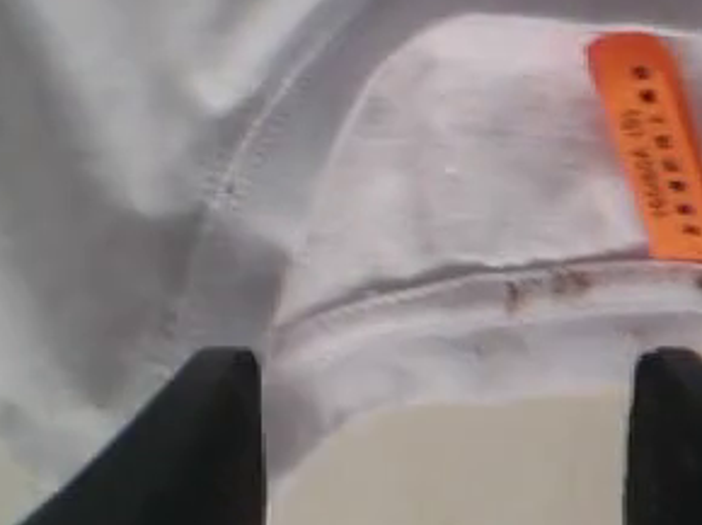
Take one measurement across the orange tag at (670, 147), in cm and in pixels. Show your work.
Actual size: about 1.4 cm
Endpoints: (624, 163), (697, 138)
Size in pixels = sqrt((697 - 624)^2 + (163 - 138)^2) = 77 px
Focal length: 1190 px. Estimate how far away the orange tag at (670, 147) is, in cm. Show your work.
Depth = focal length * actual size / size in pixels = 1190 * 1.4 / 77 = 21.6 cm
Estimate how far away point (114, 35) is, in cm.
21.4
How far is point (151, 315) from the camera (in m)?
0.219
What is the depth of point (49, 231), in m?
0.214
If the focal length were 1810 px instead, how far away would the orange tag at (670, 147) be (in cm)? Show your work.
Depth = focal length * actual size / size in pixels = 1810 * 1.4 / 77 = 32.9 cm
